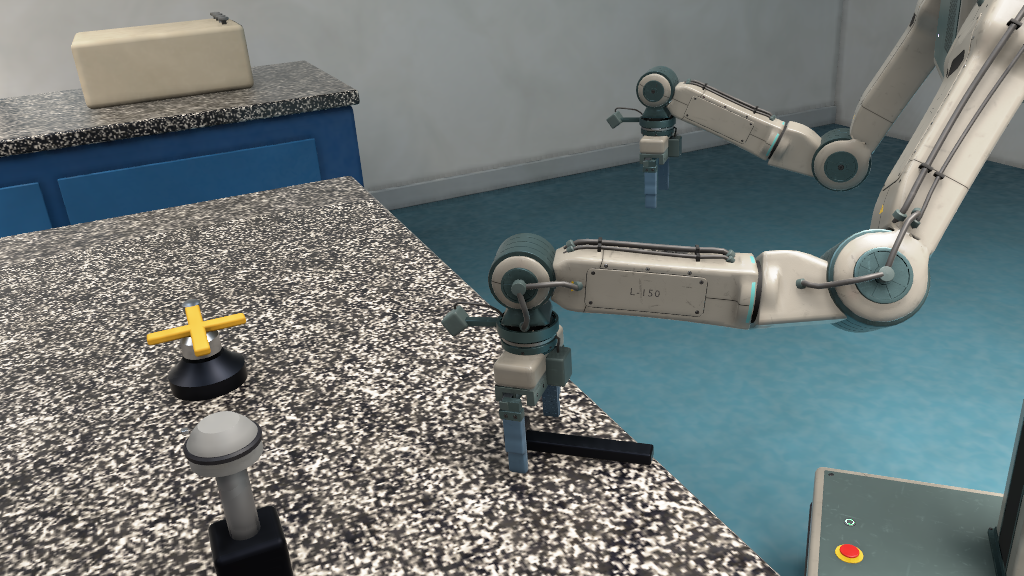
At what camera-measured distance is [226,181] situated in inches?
108.17

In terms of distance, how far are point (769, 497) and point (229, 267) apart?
1.39 metres

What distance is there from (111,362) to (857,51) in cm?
497.7

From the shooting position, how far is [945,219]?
2.745 ft

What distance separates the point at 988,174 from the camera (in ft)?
13.99

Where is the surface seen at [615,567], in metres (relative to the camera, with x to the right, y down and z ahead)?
(0.099, 0.267, 0.799)

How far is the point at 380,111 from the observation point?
4.19 meters

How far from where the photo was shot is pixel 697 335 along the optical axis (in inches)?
113.33

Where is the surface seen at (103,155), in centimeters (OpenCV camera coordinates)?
(-126.1, -40.9, 258.2)

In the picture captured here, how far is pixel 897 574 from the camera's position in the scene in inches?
57.64

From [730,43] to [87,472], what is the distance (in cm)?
460.4

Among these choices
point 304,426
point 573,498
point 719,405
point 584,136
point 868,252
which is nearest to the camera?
point 868,252

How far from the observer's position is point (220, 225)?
6.018 feet

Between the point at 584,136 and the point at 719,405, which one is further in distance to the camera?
the point at 584,136

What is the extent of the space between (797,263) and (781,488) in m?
1.41

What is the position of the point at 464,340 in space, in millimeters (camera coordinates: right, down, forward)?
(-71, 79, 1253)

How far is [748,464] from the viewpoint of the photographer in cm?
220.0

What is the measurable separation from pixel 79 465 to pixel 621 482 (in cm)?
65.4

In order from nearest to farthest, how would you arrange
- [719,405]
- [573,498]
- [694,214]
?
[573,498], [719,405], [694,214]

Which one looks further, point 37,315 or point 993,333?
point 993,333

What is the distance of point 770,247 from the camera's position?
11.690 ft

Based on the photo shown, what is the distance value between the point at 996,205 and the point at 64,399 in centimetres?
395.0

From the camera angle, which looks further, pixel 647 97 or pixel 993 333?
pixel 993 333
